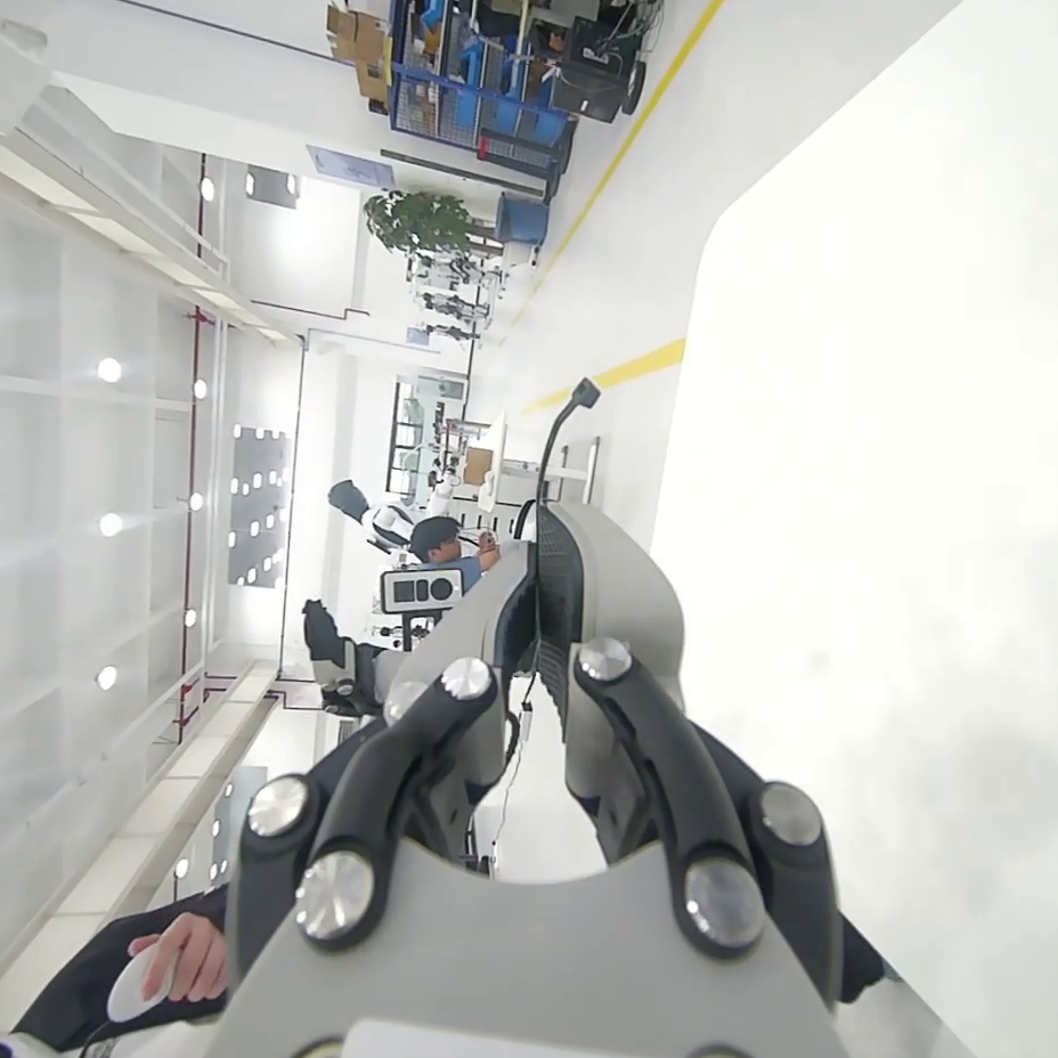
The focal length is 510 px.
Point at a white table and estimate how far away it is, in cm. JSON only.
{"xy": [901, 316], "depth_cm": 34.2}
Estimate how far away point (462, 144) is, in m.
4.590
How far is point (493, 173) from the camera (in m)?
4.841
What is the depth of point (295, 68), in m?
4.155
